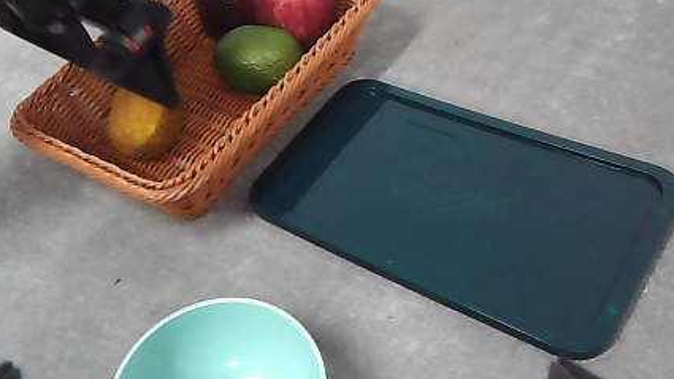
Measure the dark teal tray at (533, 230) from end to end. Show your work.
Physical size ≈ 26.6 cm
Endpoints: (308, 125), (643, 277)
Size in the image = √((643 − 308)² + (277 − 125)²) = 368 px
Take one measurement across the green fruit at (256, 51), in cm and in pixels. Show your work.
Physical size ≈ 6.0 cm
Endpoints: (227, 81), (280, 28)
Size in the image = √((280 − 227)² + (81 − 28)²) = 75 px
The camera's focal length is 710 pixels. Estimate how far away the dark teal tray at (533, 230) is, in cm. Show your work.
Depth = focal length × physical size / size in the image = 710 × 26.6 / 368 = 51.3 cm
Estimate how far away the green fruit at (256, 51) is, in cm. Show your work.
Depth = focal length × physical size / size in the image = 710 × 6.0 / 75 = 56.8 cm
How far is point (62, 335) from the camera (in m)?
0.49
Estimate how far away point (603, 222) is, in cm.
46.9
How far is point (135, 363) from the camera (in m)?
0.41
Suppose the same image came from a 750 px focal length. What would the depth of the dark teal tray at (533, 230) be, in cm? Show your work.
Depth = focal length × physical size / size in the image = 750 × 26.6 / 368 = 54.2 cm
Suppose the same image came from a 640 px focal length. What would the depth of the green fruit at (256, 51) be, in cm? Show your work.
Depth = focal length × physical size / size in the image = 640 × 6.0 / 75 = 51.2 cm
